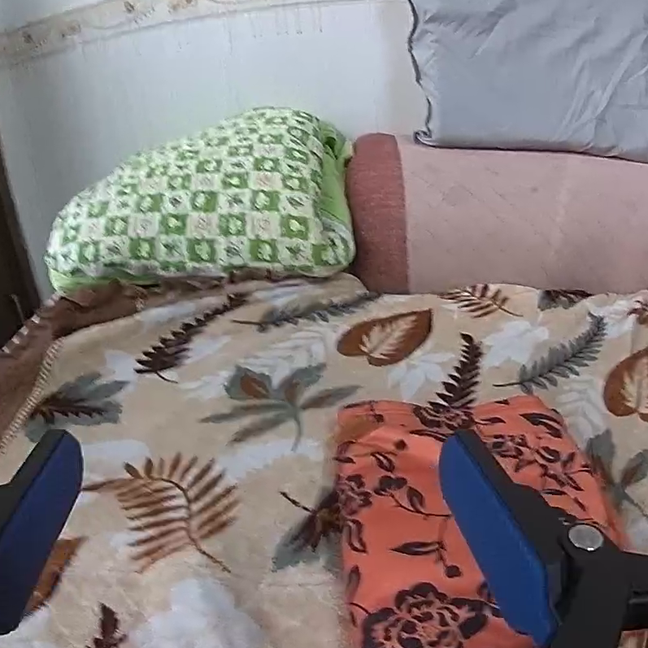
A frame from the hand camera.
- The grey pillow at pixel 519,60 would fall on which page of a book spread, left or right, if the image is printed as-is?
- right
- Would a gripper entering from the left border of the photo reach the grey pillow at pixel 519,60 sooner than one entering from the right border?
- no
